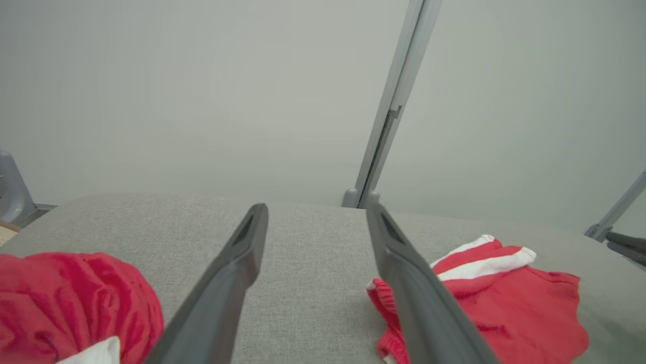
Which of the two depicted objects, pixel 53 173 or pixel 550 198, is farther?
pixel 550 198

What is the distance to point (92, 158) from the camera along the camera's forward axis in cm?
63.2

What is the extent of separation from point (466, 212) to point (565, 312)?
0.631m

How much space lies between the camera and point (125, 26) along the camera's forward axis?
1.624 feet

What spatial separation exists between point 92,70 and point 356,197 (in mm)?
728

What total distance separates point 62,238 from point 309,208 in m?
0.322

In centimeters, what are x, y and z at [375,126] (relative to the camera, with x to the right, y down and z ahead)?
(14.4, -17.6, 67.5)

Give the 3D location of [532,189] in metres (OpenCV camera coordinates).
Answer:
(0.712, -0.005, 0.821)

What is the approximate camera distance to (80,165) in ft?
2.091

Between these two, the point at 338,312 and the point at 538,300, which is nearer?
the point at 338,312

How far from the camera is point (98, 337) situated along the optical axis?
16.5 centimetres

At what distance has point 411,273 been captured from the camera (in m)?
0.070

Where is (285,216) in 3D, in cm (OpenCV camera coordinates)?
(-5.8, 4.0, 39.0)

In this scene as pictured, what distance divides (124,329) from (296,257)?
175 mm

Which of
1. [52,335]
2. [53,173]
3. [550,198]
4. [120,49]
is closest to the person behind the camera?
[52,335]

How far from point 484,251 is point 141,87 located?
758mm

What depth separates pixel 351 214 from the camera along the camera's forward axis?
433mm

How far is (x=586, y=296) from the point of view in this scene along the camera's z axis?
13.35 inches

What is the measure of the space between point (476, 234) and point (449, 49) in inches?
17.43

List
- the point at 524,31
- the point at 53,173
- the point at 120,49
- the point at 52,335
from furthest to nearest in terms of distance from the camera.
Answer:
the point at 53,173 → the point at 524,31 → the point at 120,49 → the point at 52,335

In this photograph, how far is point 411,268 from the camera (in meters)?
0.072

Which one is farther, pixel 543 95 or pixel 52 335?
pixel 543 95

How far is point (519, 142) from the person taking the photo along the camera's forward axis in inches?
28.67
